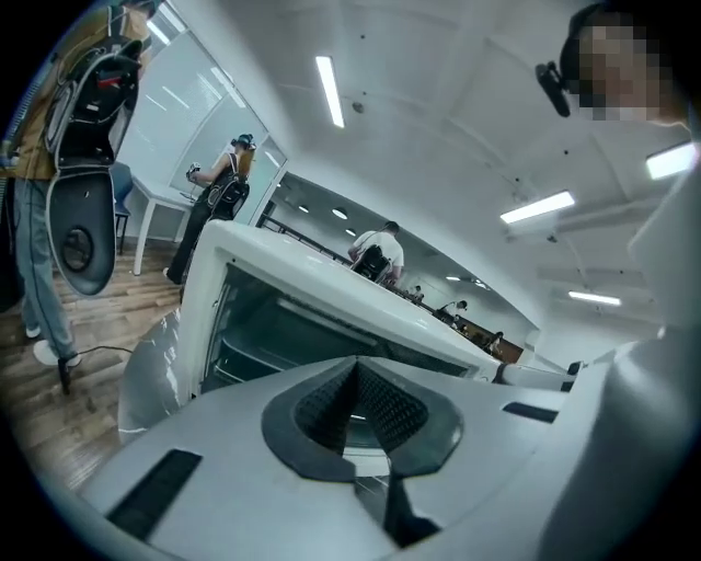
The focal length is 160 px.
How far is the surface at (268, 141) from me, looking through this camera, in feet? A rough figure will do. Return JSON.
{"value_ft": 8}
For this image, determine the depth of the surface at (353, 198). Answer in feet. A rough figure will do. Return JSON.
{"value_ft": 11}
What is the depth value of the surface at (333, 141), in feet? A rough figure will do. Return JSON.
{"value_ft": 9}
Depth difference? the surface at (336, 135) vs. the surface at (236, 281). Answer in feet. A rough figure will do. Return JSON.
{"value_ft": 9}
